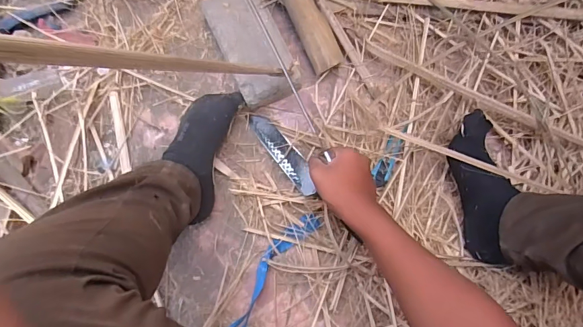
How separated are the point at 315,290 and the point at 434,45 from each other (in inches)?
18.53

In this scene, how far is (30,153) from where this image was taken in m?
0.679

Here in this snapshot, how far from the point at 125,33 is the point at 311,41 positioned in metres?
0.332

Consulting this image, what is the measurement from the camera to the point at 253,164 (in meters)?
0.679

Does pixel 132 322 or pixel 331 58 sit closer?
pixel 132 322

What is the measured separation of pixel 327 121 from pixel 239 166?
0.577ft

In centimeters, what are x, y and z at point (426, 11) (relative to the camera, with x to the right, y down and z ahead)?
(23.9, -26.9, 64.7)

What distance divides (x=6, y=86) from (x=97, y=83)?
5.33 inches

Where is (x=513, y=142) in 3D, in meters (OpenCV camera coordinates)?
(0.376, -0.035, 0.619)

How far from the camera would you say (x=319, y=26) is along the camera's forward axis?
631 millimetres

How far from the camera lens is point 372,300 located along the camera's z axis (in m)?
0.604

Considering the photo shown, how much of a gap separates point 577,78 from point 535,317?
1.292 ft

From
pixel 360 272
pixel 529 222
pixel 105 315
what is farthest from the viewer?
pixel 360 272

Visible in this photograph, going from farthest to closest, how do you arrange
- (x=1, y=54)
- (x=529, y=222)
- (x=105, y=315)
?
1. (x=529, y=222)
2. (x=105, y=315)
3. (x=1, y=54)

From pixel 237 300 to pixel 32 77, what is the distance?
517 mm

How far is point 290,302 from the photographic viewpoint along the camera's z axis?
64.8 cm

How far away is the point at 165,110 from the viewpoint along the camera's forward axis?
70.7 cm

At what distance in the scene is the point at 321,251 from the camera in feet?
2.119

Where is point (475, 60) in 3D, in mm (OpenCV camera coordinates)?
(307, -171, 607)

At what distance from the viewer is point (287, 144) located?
66.4 cm

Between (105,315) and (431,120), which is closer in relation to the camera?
(105,315)

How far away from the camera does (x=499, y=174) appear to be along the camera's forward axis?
56.6cm
